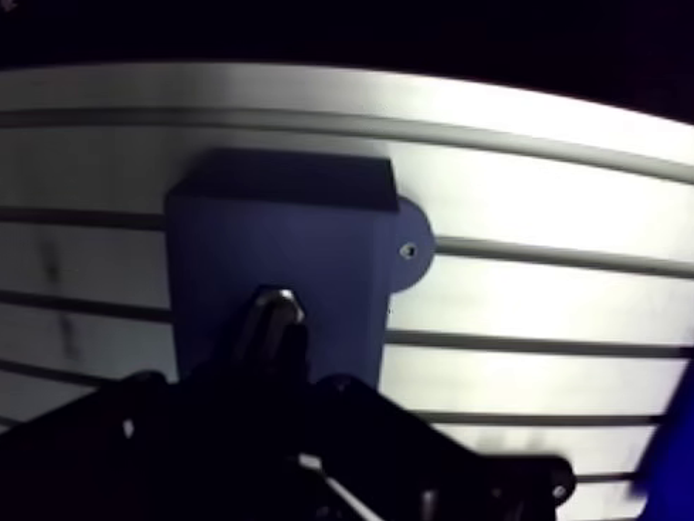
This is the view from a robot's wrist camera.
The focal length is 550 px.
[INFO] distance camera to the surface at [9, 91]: 0.22 m.
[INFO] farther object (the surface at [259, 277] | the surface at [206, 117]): The surface at [206, 117].
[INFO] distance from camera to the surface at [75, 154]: 0.23 m.
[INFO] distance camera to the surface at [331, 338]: 0.18 m.
